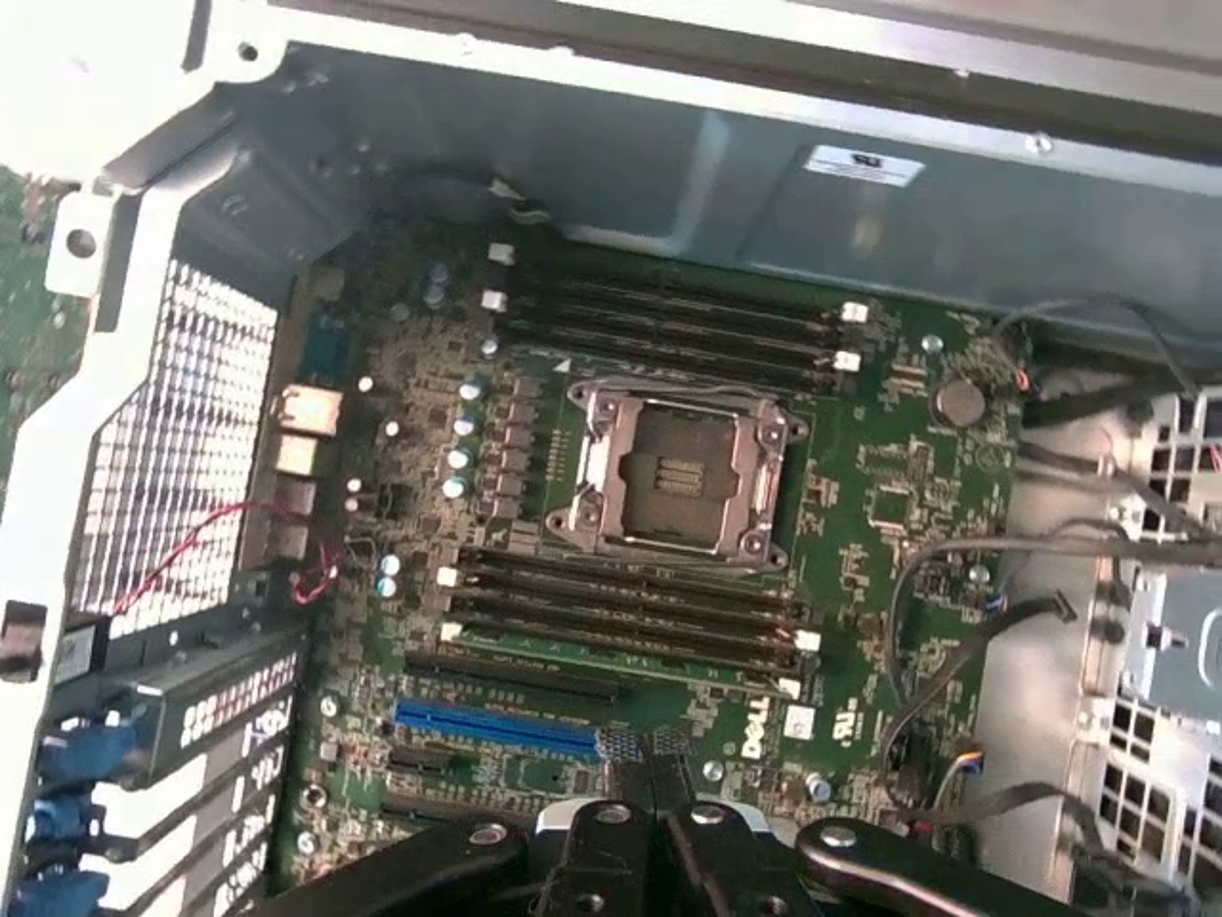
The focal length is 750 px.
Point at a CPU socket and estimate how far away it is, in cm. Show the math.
Location: (680, 463)
Endpoints: (581, 463), (778, 481)
Span in pixels = sqrt((778 - 581)^2 + (481 - 463)^2) = 198 px
Real span ≈ 8.4 cm
Depth = focal length * real span / span in pixels = 750 * 8.4 / 198 = 31.8 cm
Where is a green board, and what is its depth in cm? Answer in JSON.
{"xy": [881, 482], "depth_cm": 32.3}
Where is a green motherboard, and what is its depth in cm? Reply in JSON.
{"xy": [510, 621], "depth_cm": 31.9}
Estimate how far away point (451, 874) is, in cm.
8.8
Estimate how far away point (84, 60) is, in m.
0.18
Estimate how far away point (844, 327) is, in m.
0.31
